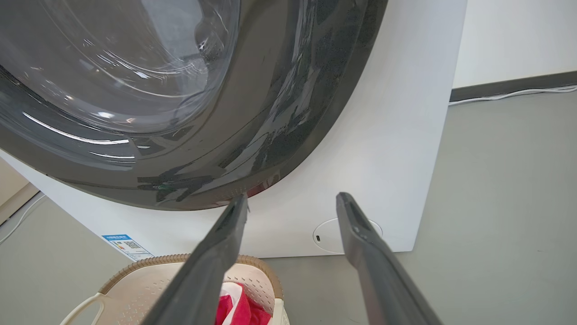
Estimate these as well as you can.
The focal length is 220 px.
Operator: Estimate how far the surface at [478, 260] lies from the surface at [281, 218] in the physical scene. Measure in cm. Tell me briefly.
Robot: Going straight from the surface at [281, 218] to the surface at [478, 260] covers 35.5 cm.
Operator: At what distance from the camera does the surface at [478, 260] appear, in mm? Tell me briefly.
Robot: From where the picture was taken, the surface at [478, 260] is about 373 mm away.
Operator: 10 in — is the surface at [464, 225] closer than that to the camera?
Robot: No.
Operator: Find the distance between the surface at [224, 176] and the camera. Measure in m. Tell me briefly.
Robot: In this image, the depth of the surface at [224, 176] is roughly 0.240 m.
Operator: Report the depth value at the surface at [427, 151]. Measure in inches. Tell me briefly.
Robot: Along the camera's viewing axis, the surface at [427, 151] is 9.0 in out.
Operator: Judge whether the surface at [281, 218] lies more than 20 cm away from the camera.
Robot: Yes.
